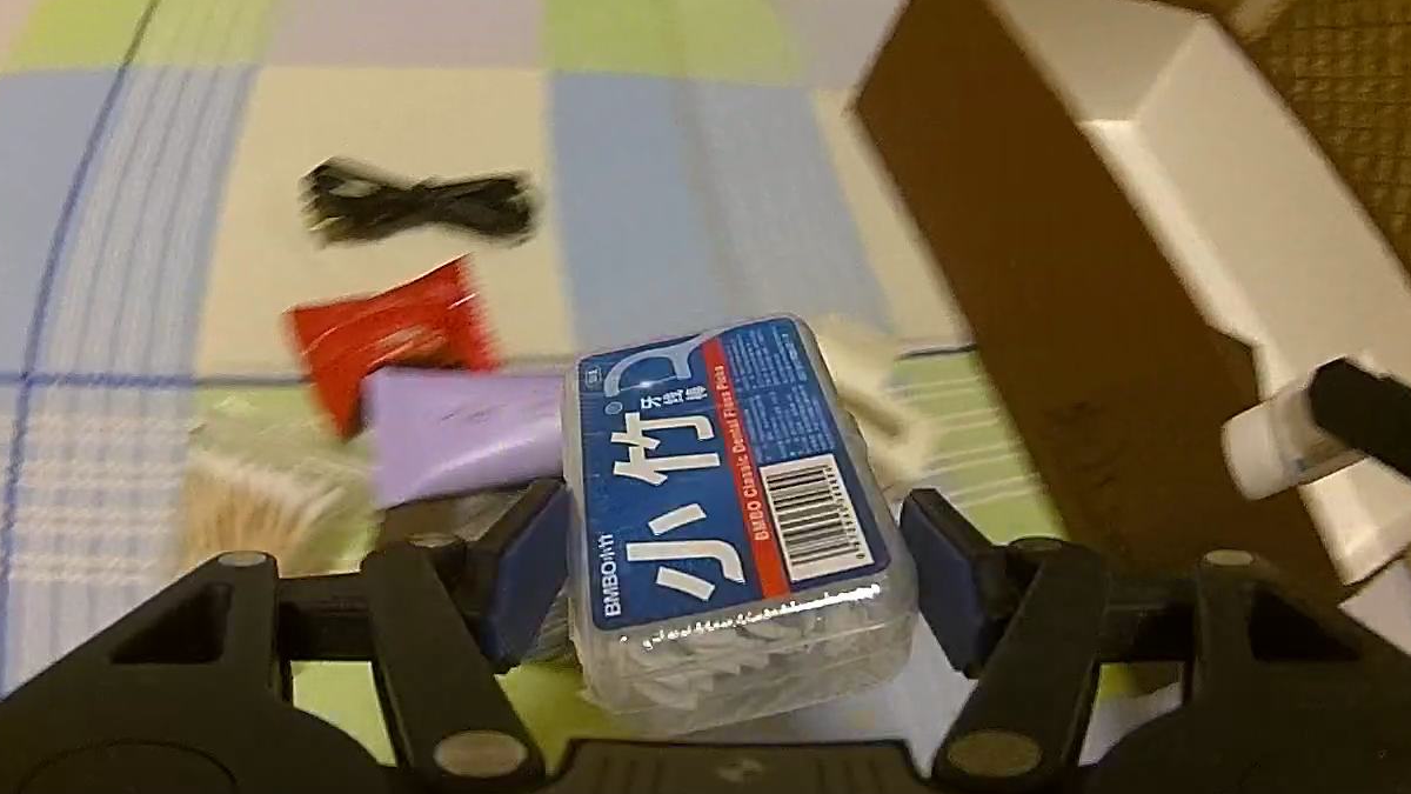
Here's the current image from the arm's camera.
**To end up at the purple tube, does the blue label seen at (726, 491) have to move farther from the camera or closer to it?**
farther

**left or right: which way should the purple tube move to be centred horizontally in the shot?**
right

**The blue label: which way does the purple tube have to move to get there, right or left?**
right

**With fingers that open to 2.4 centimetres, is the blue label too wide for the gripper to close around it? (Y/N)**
Y

